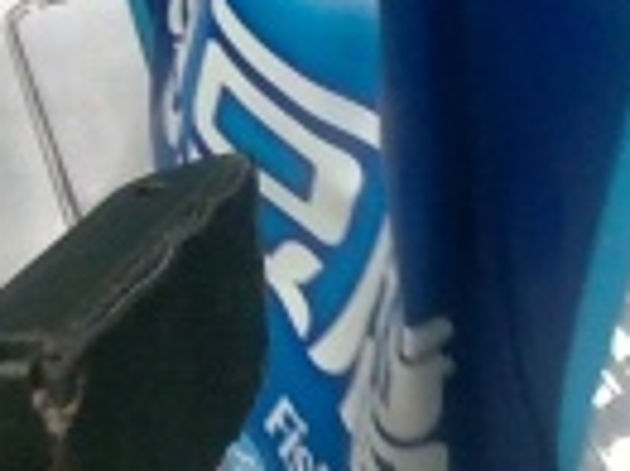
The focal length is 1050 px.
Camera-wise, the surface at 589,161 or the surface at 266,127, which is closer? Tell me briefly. The closer one is the surface at 589,161.
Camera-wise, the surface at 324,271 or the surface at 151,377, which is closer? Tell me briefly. The closer one is the surface at 151,377.
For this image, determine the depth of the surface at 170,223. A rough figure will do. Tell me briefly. The surface at 170,223 sits about 8 cm away.
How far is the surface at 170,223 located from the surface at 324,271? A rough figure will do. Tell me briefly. About 6 cm, straight-line.
